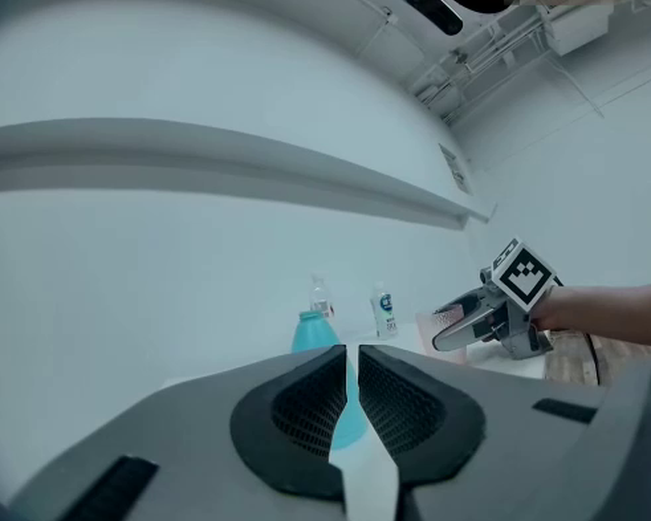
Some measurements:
From this vantage point, how far off is the point at x=407, y=314? Use centimetres. Reply in plain English.

Roughly 99.0 centimetres from the viewpoint.

Find the depth of the point at x=207, y=121. Use centimetres. Reply in plain English.

54.3 centimetres.

For this image, is the point at x=377, y=203 less than 62 centimetres away from the camera?

no

